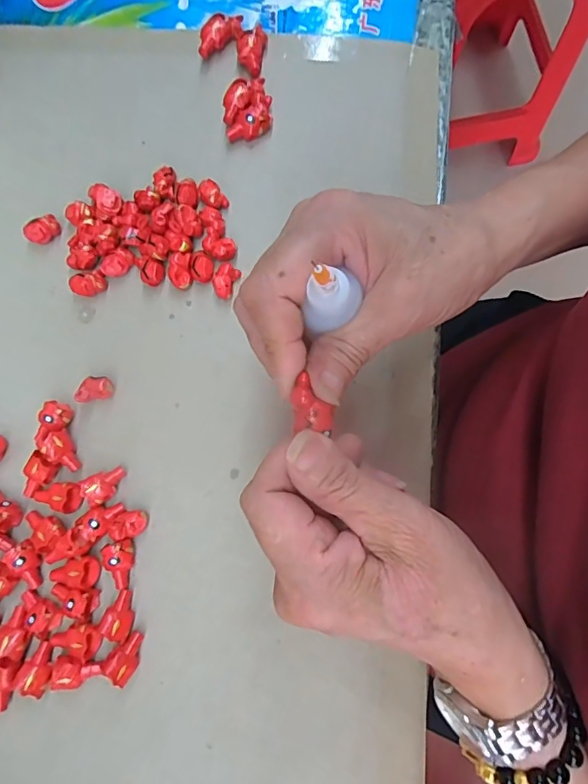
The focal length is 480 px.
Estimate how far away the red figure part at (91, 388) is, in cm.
28.1
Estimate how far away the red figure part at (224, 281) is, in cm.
29.0
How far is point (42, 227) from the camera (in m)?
0.293
